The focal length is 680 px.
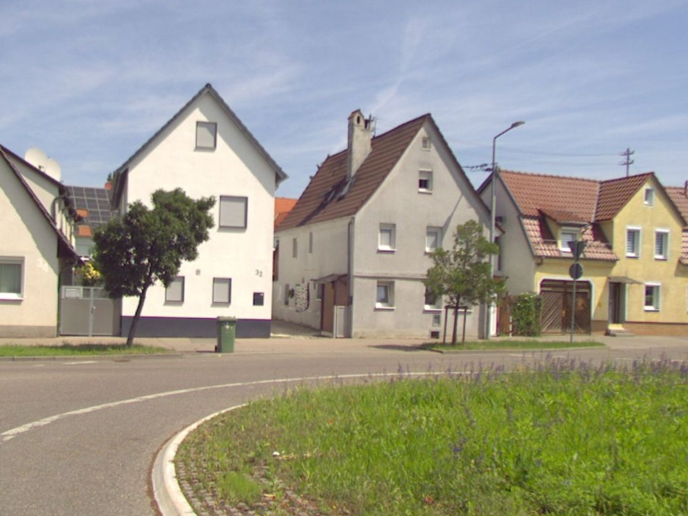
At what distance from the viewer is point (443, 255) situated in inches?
942

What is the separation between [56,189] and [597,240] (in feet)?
80.6

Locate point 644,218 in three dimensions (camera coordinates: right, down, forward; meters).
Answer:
(13.86, -1.73, 35.54)

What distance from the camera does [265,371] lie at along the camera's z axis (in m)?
15.7

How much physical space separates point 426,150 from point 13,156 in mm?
16066

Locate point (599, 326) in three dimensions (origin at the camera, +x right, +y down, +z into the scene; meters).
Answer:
(11.42, 3.08, 33.96)

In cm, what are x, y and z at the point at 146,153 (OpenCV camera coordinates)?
(-712, -371, 2411)

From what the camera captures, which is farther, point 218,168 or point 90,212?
point 90,212

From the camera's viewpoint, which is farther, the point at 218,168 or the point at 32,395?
the point at 218,168

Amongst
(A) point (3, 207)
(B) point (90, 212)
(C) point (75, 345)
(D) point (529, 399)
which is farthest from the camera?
(B) point (90, 212)

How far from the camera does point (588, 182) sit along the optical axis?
37494 mm

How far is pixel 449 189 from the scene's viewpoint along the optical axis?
29.0m

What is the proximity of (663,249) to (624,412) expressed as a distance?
32381 millimetres

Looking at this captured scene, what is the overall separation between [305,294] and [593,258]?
44.5 ft

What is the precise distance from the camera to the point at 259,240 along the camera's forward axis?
25.5 meters

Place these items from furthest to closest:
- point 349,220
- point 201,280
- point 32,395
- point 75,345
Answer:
point 349,220, point 201,280, point 75,345, point 32,395

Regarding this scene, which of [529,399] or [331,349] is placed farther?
[331,349]

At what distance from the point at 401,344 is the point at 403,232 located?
4.54 meters

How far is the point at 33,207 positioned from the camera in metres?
22.3

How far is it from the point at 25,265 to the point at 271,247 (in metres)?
8.94

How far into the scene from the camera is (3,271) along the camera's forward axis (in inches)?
873

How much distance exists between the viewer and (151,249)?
60.0ft

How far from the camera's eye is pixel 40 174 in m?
23.6
